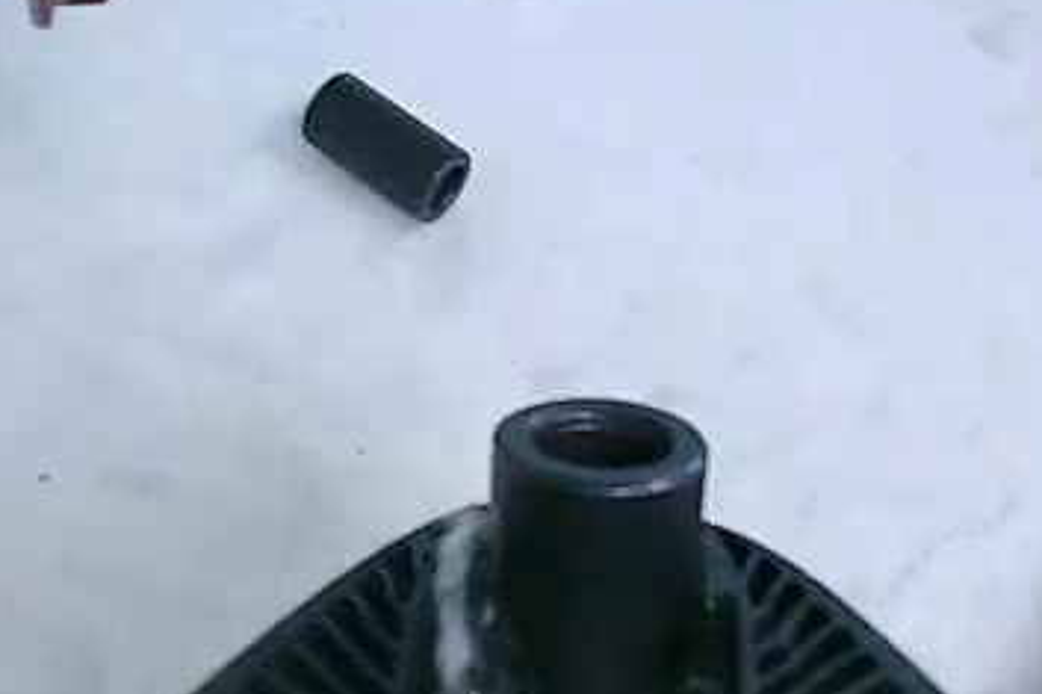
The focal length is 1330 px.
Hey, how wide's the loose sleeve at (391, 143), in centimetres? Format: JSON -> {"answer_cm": 1.8}
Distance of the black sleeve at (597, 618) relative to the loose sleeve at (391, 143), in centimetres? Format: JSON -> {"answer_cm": 18.3}
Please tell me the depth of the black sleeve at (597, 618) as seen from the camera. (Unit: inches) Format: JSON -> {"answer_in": 4.7}
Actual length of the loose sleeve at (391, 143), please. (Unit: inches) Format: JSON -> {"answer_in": 1.5}
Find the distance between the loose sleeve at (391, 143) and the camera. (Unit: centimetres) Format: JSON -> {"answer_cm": 28.4}
